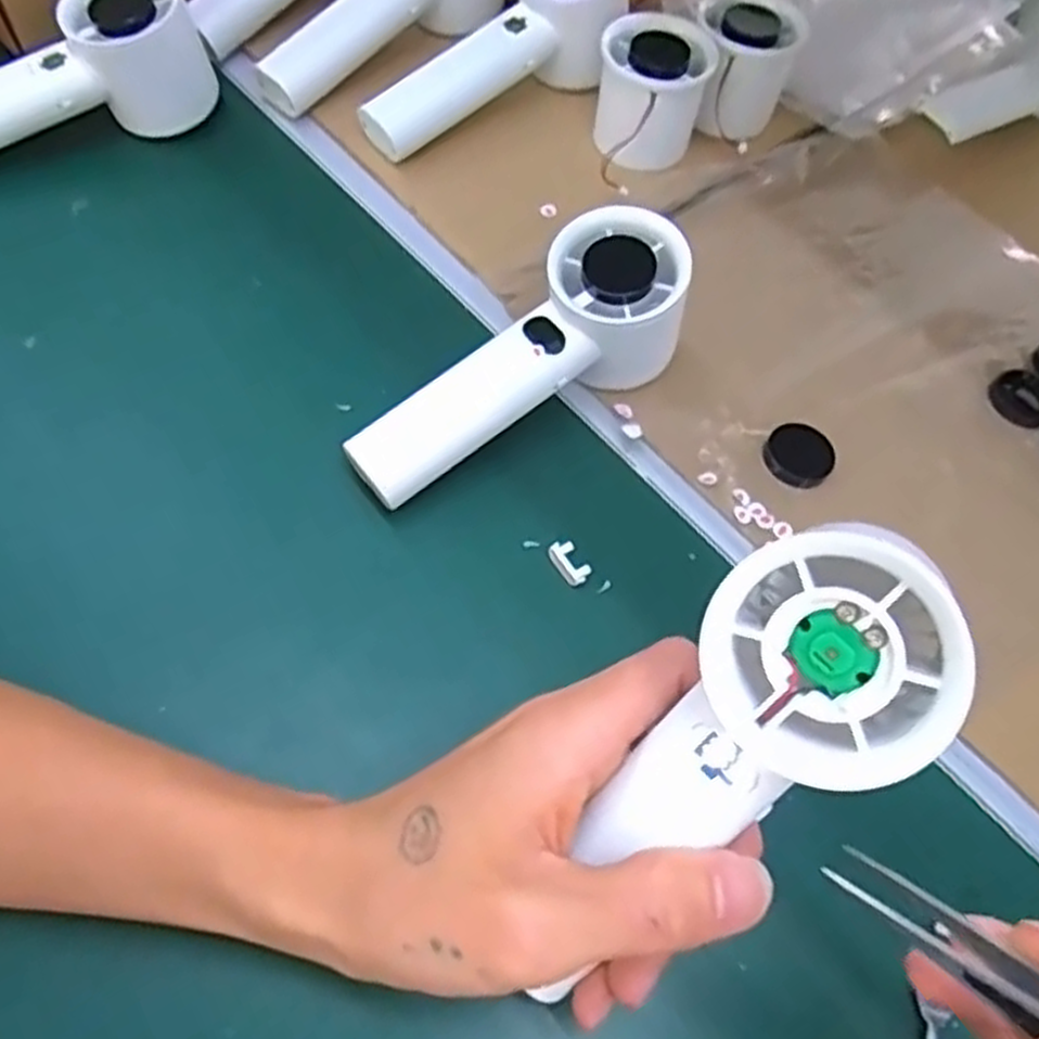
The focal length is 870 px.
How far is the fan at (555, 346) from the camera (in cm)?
36.6
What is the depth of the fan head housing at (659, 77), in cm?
43.1
